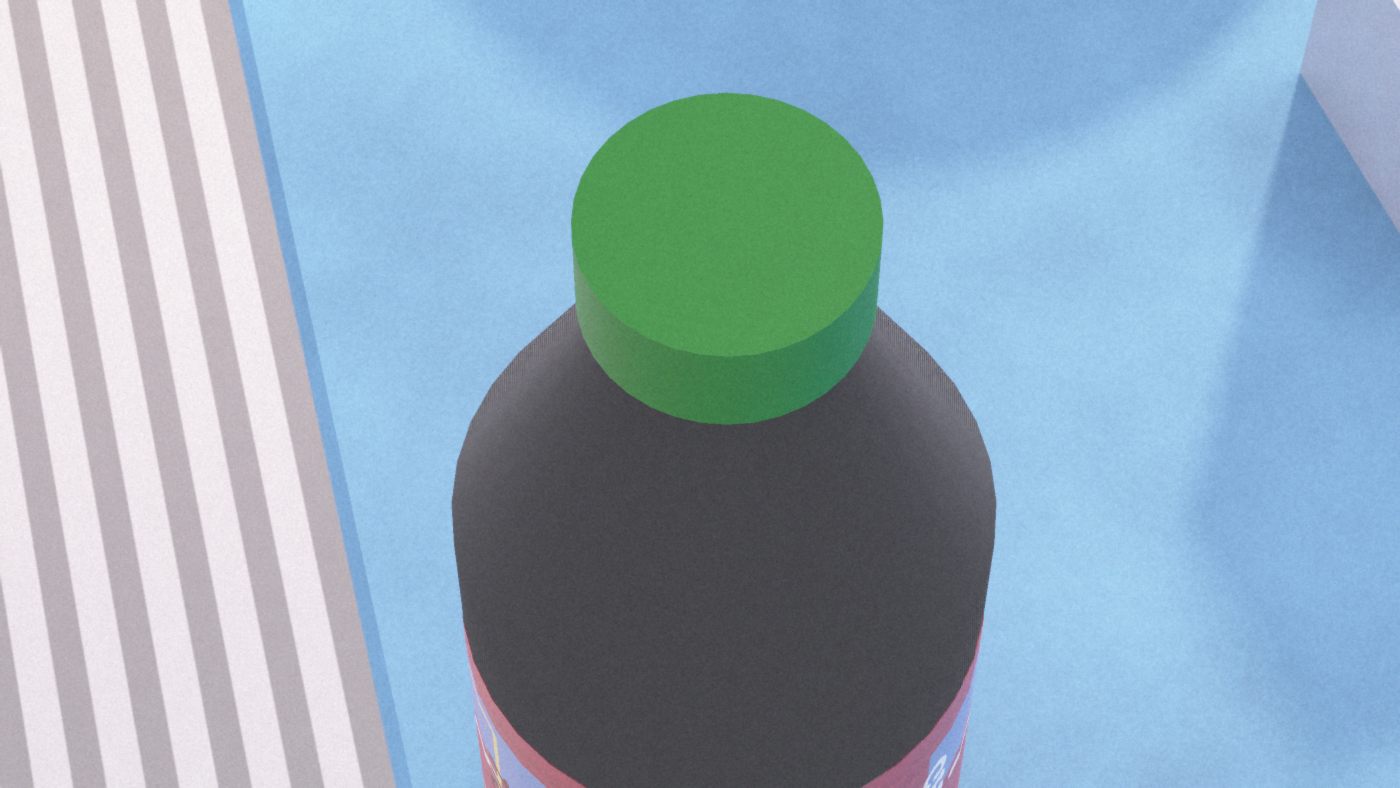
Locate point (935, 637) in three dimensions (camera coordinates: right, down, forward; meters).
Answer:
(0.025, 0.026, 0.384)

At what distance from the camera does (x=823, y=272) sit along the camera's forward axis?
0.34 m

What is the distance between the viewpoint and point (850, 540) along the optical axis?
36.9 centimetres

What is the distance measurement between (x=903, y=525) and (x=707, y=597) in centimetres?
2.2

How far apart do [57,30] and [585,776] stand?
107.5cm

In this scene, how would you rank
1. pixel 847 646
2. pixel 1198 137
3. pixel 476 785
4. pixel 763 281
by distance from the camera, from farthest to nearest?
1. pixel 1198 137
2. pixel 476 785
3. pixel 847 646
4. pixel 763 281

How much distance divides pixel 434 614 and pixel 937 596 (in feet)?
0.54

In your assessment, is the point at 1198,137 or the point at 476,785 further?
the point at 1198,137

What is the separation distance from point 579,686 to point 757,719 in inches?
0.76

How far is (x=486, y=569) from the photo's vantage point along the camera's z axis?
1.264ft

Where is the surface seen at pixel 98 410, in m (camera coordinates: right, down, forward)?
(-0.224, 0.006, 1.340)

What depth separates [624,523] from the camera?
14.40 inches

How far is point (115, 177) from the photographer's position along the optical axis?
1.39 m

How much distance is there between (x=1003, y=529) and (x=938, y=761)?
5.11 inches

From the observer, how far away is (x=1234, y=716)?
52.5 cm

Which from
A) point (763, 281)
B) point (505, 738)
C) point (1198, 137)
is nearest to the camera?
point (763, 281)

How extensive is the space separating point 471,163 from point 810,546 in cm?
21.9

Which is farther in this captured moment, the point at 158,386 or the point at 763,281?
the point at 158,386

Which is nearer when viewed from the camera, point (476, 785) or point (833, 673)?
point (833, 673)

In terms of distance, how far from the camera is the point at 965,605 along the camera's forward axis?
15.23 inches

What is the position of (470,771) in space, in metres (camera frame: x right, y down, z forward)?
(-0.033, 0.055, 0.521)

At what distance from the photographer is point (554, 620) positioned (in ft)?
1.24

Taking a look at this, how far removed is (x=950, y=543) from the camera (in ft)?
1.25
